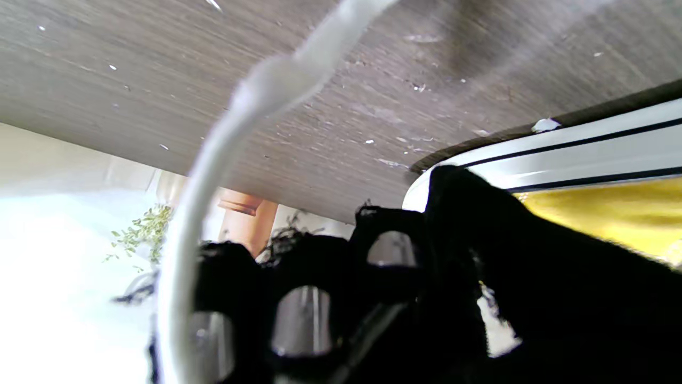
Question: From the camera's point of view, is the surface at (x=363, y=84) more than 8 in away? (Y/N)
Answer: N

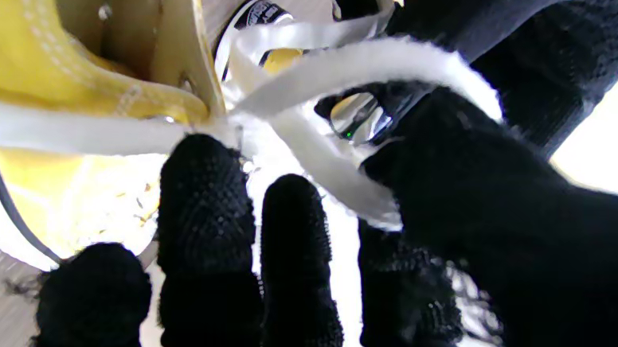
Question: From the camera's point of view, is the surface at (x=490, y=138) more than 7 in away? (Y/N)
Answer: N

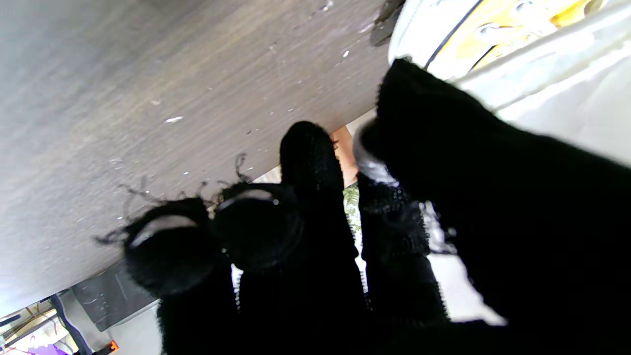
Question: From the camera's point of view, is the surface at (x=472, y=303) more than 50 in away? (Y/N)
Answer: N

